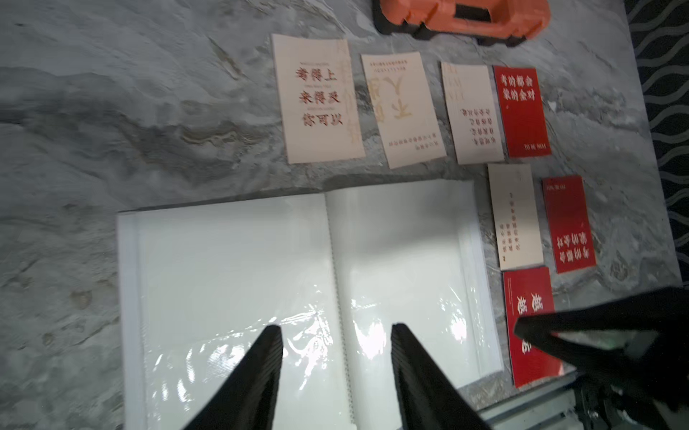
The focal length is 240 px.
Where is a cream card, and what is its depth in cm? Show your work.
Pixel: (312, 63)
Edge pixels: (310, 40), (326, 160)
Span in pixels = √((326 - 310)² + (160 - 40)²) = 121 px
Actual span ≈ 14.1 cm
Distance from the camera = focal length × actual span / span in pixels = 240 × 14.1 / 121 = 28.0 cm
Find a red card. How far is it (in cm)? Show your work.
Pixel: (518, 81)
Edge pixels: (513, 68), (530, 156)
Span in pixels = √((530 - 513)² + (156 - 68)²) = 90 px
Actual span ≈ 14.1 cm
Distance from the camera = focal length × actual span / span in pixels = 240 × 14.1 / 90 = 37.6 cm
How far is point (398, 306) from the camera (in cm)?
26.8
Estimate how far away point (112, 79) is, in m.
0.228
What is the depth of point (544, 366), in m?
0.342
